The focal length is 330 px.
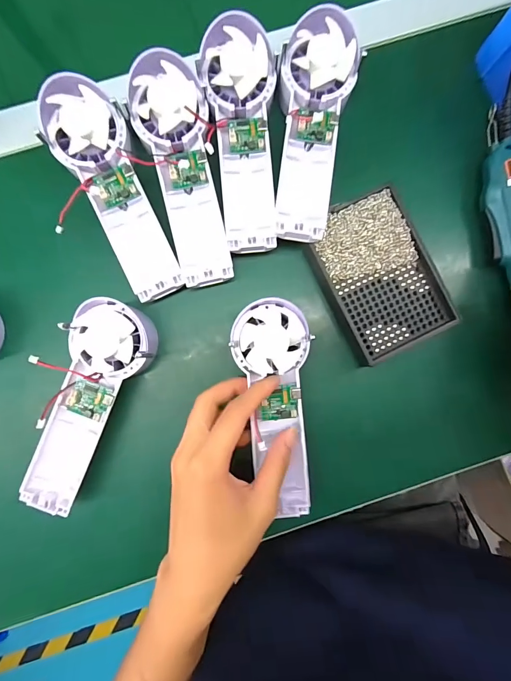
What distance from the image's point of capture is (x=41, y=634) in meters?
0.994

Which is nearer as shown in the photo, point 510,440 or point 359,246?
point 359,246

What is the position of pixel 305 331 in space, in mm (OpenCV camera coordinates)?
(41, -7, 273)

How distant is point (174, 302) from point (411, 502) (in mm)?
369

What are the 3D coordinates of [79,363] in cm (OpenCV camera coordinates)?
(-14.2, 1.8, 26.7)

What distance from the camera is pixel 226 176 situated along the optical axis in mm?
282

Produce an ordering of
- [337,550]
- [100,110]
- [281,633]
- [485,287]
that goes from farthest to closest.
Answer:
[337,550], [485,287], [281,633], [100,110]

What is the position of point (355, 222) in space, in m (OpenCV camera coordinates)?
(0.085, -0.101, 0.287)

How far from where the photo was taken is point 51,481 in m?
0.281

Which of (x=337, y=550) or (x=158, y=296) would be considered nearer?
(x=158, y=296)

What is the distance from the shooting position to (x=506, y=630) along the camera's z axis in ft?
0.742

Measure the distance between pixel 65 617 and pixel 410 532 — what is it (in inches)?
48.54

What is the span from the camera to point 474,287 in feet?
1.071

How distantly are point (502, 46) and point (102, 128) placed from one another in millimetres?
340

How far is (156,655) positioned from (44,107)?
0.413 m

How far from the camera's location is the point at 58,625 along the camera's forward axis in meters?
1.035

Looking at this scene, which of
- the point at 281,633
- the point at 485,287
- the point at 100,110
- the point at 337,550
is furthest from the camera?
the point at 337,550

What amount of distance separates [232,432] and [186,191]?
202 millimetres

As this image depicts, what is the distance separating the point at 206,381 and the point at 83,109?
0.786 feet

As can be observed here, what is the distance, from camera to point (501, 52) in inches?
11.29

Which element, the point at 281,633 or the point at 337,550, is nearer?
the point at 281,633

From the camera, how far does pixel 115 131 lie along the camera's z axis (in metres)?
0.270

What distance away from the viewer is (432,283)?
0.296 meters
